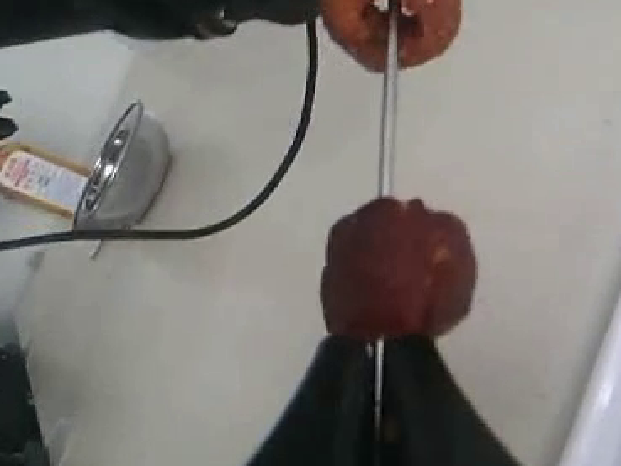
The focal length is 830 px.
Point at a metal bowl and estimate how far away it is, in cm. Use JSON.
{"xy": [128, 174], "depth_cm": 124.4}
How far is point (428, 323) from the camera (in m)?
0.110
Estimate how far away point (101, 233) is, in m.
1.278
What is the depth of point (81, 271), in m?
1.550
